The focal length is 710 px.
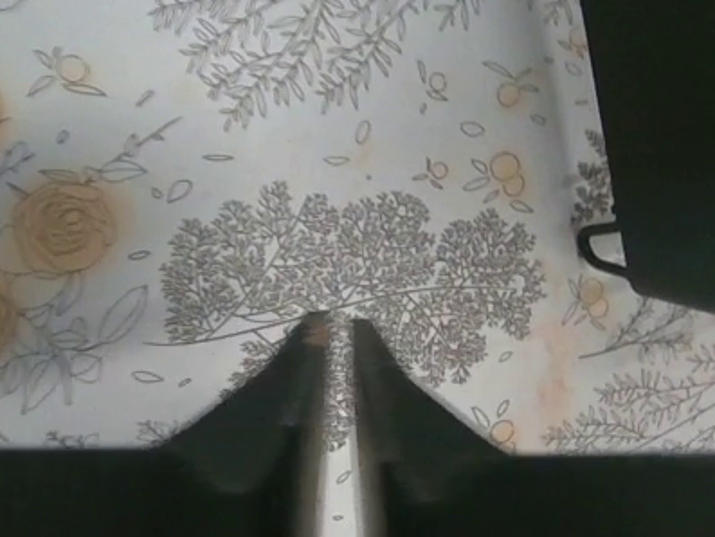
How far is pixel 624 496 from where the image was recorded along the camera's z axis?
32 millimetres

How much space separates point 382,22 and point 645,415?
183 millimetres

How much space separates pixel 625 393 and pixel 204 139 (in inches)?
7.32

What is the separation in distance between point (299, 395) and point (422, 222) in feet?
0.458

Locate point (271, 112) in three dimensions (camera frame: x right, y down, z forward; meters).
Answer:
(-0.026, -0.047, 0.211)

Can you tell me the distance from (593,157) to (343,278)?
0.333ft

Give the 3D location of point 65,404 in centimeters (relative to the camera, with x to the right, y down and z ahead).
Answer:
(-8.6, 4.0, 20.7)

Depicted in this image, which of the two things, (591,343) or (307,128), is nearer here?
(307,128)

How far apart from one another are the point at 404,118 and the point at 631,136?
0.226ft

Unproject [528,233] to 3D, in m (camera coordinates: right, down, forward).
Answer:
(0.060, -0.012, 0.249)

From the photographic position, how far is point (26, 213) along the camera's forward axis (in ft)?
0.636

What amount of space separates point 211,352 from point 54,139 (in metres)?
0.077

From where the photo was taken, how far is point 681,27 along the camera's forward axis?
0.581 ft

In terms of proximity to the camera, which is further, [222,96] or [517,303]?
[517,303]

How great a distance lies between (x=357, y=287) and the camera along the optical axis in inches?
9.09

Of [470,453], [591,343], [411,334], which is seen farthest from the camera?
[591,343]

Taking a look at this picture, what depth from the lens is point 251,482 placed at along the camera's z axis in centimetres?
6.6

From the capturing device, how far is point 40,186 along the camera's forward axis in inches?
7.63

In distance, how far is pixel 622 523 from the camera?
0.104 ft

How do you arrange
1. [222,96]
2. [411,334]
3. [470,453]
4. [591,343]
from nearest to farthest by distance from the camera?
[470,453]
[222,96]
[411,334]
[591,343]

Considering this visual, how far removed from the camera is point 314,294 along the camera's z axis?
8.91 inches

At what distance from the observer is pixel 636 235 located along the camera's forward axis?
223 millimetres

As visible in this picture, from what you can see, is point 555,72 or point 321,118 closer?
point 321,118
